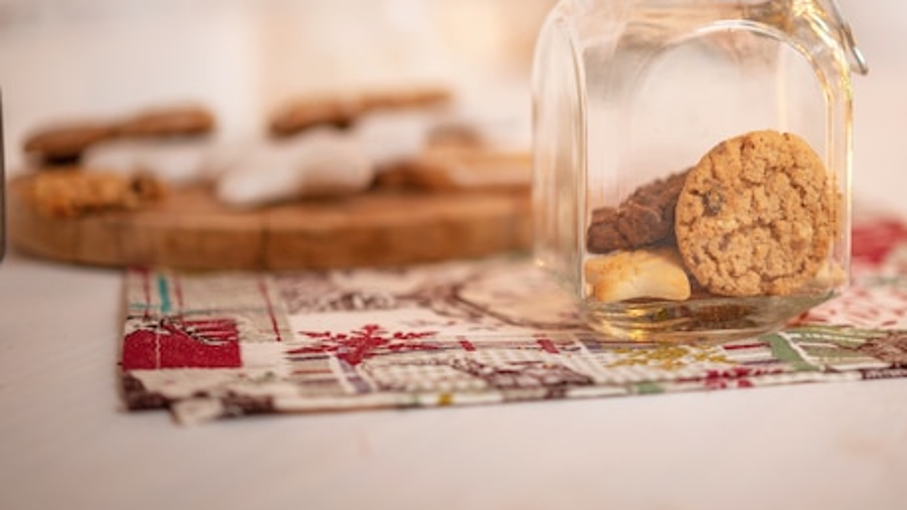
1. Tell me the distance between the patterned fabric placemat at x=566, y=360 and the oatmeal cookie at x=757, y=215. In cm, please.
8.4
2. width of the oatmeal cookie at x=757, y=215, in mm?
62
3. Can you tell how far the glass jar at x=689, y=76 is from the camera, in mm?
803
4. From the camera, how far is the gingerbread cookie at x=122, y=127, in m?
1.022
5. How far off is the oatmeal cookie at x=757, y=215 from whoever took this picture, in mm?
771
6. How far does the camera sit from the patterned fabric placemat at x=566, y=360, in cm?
76.2
